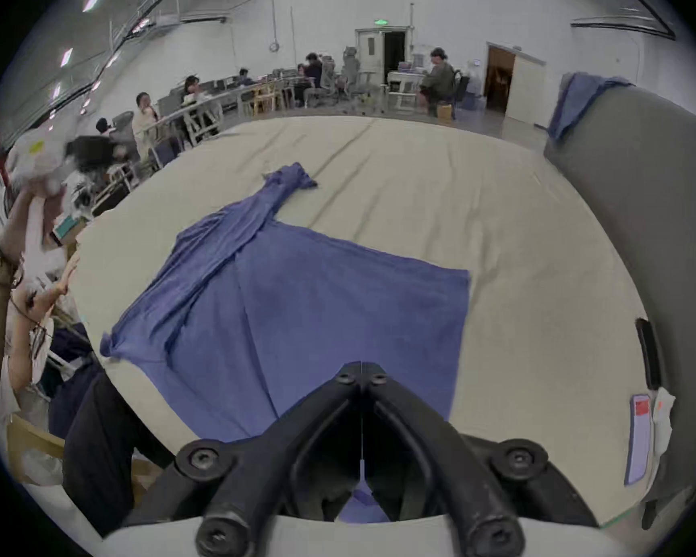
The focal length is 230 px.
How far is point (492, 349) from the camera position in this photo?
25.2cm

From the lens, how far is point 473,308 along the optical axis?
0.294 metres

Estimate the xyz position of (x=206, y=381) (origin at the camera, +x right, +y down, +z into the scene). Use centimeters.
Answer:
(-18.7, 13.5, 24.5)

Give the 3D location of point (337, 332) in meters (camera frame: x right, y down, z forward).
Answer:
(-0.013, 0.069, 0.288)

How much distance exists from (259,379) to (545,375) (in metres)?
0.373

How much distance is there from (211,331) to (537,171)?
1.087 metres

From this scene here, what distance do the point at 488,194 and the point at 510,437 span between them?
53.5cm

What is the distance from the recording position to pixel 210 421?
0.213m

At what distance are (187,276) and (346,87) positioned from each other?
4011 millimetres

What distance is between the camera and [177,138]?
1798 millimetres

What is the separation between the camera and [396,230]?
0.407m

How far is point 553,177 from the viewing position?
23.40 inches

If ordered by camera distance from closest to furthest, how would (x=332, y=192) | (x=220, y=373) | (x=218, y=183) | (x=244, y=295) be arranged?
(x=220, y=373) < (x=244, y=295) < (x=332, y=192) < (x=218, y=183)

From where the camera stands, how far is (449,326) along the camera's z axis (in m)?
0.281

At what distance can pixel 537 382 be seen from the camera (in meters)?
0.211

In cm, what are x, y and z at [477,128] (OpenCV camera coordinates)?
(218.4, -256.2, 294.2)

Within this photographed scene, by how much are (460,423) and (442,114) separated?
154.81 inches

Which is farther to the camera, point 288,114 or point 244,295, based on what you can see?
point 288,114

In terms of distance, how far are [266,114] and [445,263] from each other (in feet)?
17.672

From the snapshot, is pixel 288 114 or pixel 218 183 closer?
pixel 218 183

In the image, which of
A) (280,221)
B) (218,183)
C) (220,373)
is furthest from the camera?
(218,183)

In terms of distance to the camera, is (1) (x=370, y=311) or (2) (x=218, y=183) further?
(2) (x=218, y=183)

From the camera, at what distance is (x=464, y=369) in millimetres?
243
